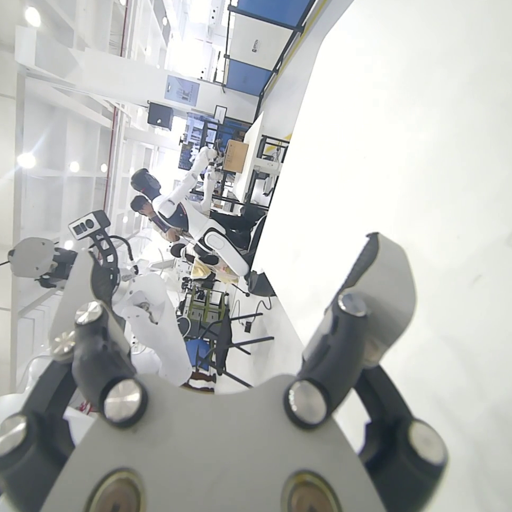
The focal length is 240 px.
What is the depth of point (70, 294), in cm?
9.4
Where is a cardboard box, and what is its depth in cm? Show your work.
Pixel: (235, 152)
Edge pixels: (232, 171), (238, 141)
Size in the image = sqrt((238 - 232)^2 + (171 - 141)^2) = 31 px
Actual size ≈ 23.1 cm
Distance = focal length * actual size / size in the image = 240 * 23.1 / 31 = 178.8 cm
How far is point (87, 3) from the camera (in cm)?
369.9
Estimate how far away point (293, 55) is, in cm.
326.0
